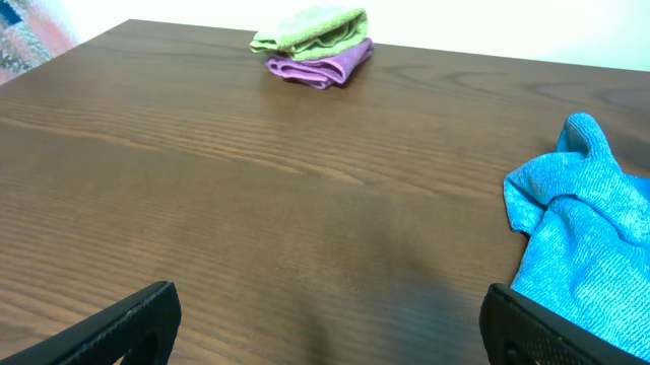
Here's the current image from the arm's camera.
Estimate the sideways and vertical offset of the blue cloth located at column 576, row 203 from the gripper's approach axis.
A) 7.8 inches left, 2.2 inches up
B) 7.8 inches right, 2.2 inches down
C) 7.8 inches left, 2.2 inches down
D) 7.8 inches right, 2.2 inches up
B

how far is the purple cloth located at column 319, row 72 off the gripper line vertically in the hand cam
0.5 inches up

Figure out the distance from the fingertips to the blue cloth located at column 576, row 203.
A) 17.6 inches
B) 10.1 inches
B

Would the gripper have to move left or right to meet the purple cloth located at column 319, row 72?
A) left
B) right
A

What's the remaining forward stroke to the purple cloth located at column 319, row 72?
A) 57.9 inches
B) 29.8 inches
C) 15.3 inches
C

